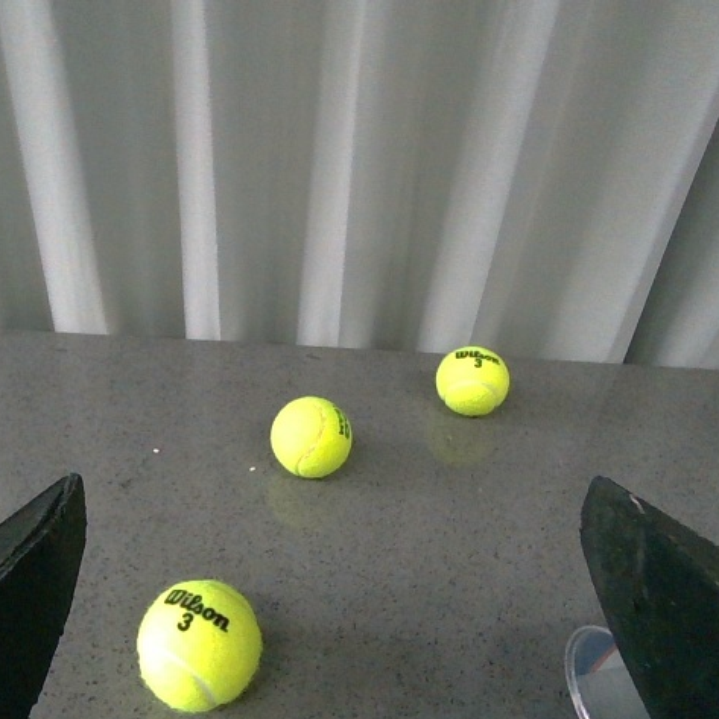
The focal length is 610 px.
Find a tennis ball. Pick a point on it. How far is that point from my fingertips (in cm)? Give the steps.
Where the fingertips would meet: at (326, 501), depth ≈ 10.2 cm
Tennis ball: at (201, 645), depth ≈ 31.1 cm
Ahead = object depth - fingertip depth = 31.1 - 10.2 = 20.9 cm
Right of the fingertips ≈ -4.6 cm
Down from the fingertips ≈ 11.8 cm
Distance = √(ahead² + right² + down²) = √(20.9² + (-4.6)² + 11.8²) = 24.4 cm
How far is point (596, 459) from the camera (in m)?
0.556
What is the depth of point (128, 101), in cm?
59.6
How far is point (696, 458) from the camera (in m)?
0.567
